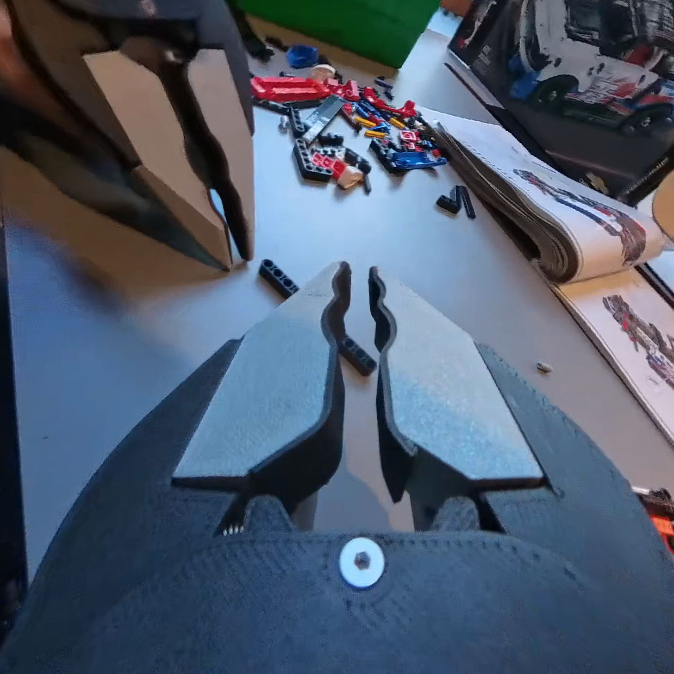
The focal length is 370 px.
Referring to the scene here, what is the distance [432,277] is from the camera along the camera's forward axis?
0.273m

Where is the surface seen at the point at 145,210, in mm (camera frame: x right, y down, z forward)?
(-105, -71, 207)

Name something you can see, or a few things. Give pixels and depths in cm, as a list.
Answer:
- beam (276,277): 20.6 cm
- open booklet (565,212): 32.6 cm

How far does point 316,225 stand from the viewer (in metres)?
0.254

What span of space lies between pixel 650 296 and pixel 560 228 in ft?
0.587

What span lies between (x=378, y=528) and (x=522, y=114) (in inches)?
26.42

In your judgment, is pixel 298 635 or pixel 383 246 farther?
pixel 383 246

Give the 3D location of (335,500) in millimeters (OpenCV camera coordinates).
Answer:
(0, 69, 166)

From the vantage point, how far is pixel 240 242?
203 mm

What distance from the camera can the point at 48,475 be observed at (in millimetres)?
137

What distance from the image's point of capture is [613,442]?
9.91 inches

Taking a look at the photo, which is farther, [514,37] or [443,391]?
[514,37]

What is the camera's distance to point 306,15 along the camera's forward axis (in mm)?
404

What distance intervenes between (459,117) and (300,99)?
0.259 meters

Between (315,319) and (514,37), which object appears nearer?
(315,319)

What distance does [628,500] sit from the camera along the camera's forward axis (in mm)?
61

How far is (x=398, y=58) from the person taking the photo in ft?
1.547

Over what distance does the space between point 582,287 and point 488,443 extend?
0.353 meters
